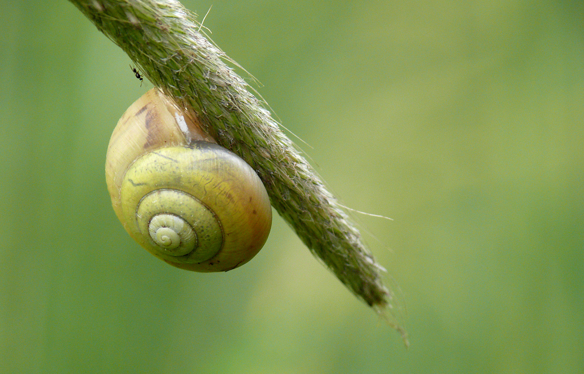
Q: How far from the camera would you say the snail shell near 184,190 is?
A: 1.8 inches.
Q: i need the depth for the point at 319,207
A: 2.0 inches.
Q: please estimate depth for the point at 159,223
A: 1.9 inches.
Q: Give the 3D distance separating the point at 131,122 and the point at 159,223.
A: 0.4 inches.
